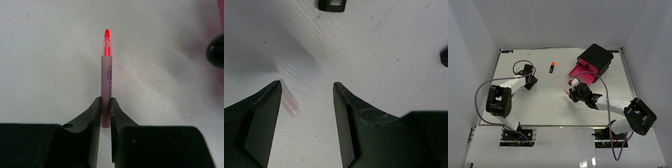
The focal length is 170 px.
Taken left-right from the claw, the pale pink stick @ (290, 104) is located 18 millimeters left.
